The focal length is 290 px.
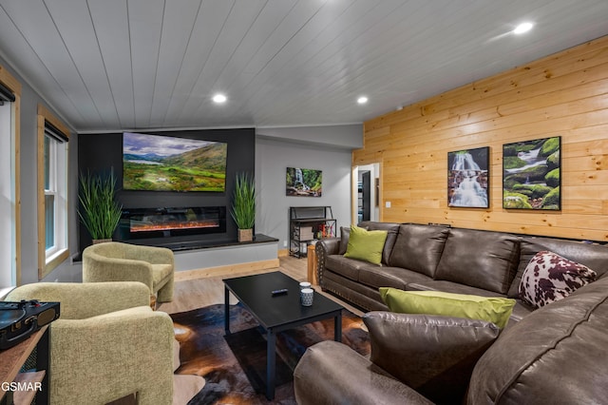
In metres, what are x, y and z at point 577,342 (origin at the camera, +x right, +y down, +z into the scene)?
(0.58, 0.30, 0.61)

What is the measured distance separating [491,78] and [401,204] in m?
2.16

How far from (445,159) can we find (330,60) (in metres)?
2.51

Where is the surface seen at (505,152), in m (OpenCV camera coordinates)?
(2.44, -0.60, 3.49)

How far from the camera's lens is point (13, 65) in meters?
1.96

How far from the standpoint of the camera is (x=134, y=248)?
3160 mm

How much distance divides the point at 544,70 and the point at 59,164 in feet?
18.3

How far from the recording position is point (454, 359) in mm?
913

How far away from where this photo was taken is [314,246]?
3959 mm

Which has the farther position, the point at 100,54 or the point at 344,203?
the point at 344,203

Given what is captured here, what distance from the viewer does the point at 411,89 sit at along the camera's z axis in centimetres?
385

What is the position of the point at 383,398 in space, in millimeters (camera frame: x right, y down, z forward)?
(241, 595, 876)

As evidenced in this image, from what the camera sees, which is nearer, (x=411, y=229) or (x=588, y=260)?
(x=588, y=260)

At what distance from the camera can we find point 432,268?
115 inches

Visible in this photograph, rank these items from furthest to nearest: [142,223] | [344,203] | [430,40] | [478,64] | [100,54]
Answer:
[344,203] → [142,223] → [478,64] → [430,40] → [100,54]

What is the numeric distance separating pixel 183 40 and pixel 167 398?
212cm

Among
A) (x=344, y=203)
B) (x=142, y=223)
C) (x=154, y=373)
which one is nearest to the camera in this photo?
(x=154, y=373)

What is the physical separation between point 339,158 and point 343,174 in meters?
0.37

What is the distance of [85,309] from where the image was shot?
5.86 ft

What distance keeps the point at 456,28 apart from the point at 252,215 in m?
3.60

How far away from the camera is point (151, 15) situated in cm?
160

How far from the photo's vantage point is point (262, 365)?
2076 mm

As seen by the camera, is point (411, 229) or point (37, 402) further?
point (411, 229)
